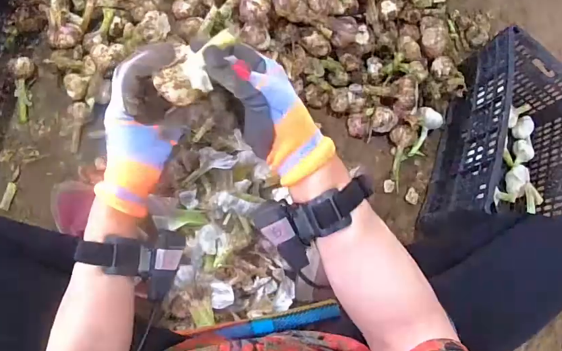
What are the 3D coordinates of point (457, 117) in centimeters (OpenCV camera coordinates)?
(41.3, -13.0, 89.0)

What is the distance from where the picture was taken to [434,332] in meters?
0.34

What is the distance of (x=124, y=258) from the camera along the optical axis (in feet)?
1.16

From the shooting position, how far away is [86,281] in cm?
33.6

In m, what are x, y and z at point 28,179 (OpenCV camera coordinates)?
(-0.456, 0.008, 0.656)

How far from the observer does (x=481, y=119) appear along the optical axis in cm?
78.8

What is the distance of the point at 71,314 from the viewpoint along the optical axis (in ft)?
1.04

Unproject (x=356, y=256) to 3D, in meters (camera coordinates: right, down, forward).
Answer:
(0.069, 0.071, 0.365)

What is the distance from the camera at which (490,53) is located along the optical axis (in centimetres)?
82.9

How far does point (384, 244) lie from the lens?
14.04 inches

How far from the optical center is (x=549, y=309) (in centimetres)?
54.7

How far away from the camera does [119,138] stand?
0.36m
